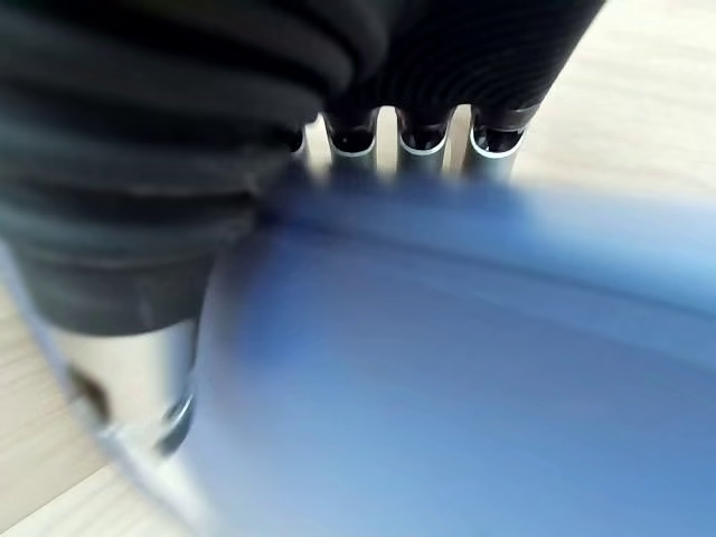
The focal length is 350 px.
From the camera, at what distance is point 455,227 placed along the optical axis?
9.0 centimetres

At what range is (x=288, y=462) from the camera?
147 mm

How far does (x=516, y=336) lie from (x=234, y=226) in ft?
0.254

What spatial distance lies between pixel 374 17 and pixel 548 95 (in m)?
0.176

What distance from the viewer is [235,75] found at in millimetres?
55

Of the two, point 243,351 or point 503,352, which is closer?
point 503,352

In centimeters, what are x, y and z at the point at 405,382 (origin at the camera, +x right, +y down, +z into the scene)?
(2.0, 2.9, 10.8)

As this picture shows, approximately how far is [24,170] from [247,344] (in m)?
0.085

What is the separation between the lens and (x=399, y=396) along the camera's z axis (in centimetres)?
11.0

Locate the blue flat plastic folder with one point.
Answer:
(470, 369)

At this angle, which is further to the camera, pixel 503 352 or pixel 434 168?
pixel 434 168

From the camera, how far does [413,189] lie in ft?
0.310

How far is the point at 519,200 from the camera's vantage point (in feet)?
0.286

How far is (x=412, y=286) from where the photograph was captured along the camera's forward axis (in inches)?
3.87

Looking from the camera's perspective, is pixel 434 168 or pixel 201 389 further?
pixel 201 389

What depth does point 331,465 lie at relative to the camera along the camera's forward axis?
140 mm

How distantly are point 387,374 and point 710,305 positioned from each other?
0.247 ft

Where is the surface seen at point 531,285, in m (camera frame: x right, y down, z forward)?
(0.047, 0.000, 0.087)
